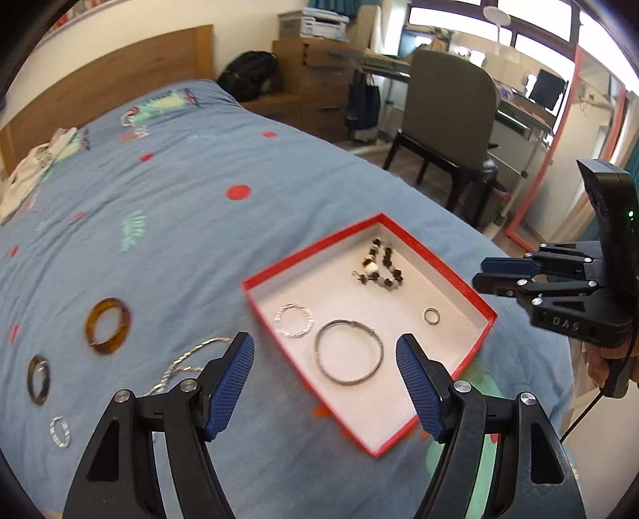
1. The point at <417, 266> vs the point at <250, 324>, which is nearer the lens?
the point at <250, 324>
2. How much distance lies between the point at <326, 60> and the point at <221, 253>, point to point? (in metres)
1.538 metres
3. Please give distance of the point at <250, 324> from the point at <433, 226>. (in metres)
0.320 metres
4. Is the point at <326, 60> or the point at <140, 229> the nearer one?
the point at <140, 229>
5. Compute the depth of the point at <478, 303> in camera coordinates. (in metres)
0.246 metres
